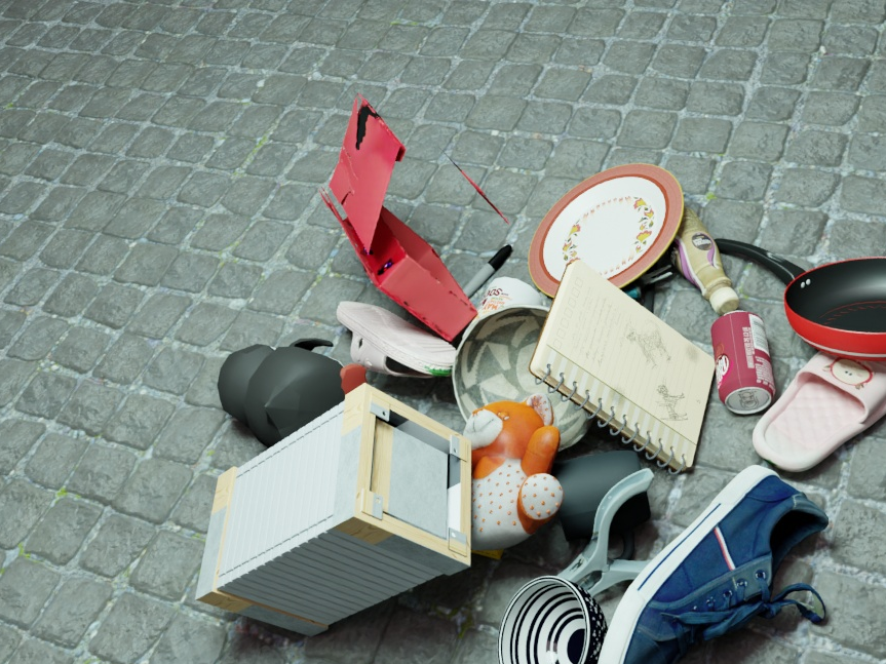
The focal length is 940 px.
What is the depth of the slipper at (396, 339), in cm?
118.5
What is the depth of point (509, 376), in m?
1.067
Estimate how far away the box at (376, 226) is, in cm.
114.8
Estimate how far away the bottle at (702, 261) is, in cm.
120.1
